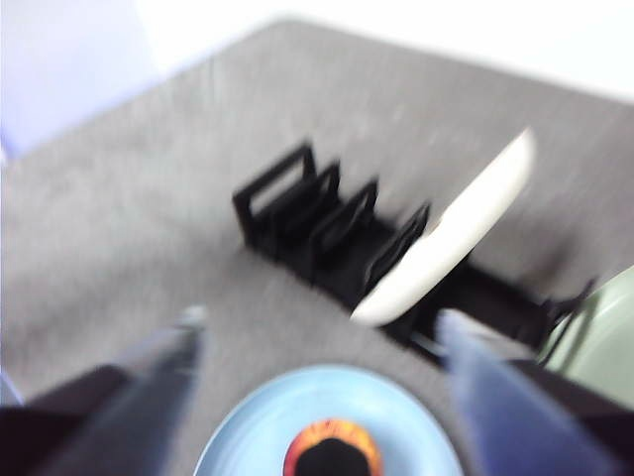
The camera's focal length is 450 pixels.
To point the jaws dead-on at the blue plate near (250,443), how much should they move horizontally and vertically in the end effector's frame? A rough figure will do.
Left 6cm, then down 22cm.
remaining fingertip advance to the blue plate near (250,443)? A rough figure will do.
About 16cm.
